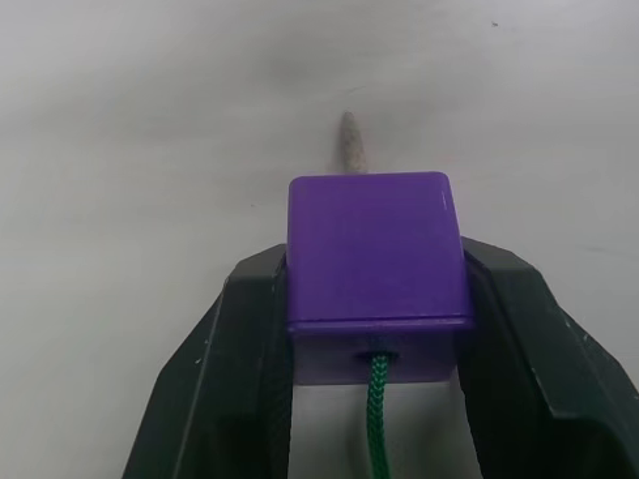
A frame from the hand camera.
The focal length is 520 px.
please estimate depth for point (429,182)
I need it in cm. Around 9.0 cm.
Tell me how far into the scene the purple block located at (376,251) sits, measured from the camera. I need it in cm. Around 8.3 cm.
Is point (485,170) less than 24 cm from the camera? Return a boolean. True
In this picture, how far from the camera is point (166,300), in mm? Around 103 mm.
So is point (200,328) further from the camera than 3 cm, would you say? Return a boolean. True
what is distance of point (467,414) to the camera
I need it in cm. Around 8.8 cm.
